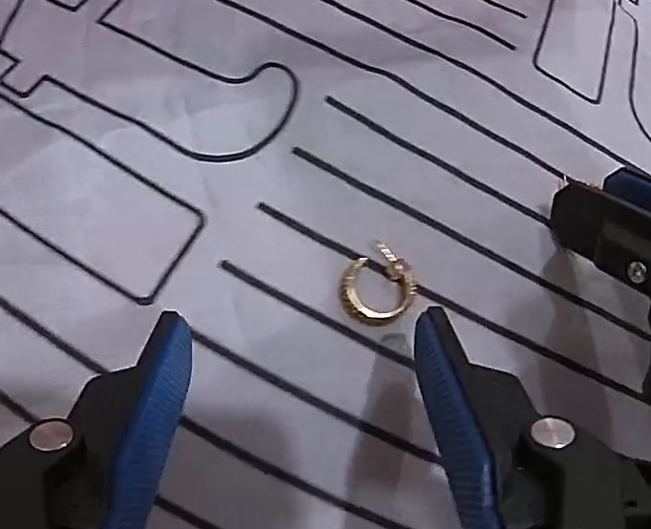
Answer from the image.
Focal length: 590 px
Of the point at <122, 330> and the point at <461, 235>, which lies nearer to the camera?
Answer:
point at <122, 330>
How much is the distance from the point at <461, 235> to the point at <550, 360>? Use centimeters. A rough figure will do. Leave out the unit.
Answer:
4
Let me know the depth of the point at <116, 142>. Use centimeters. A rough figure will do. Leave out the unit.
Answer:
14
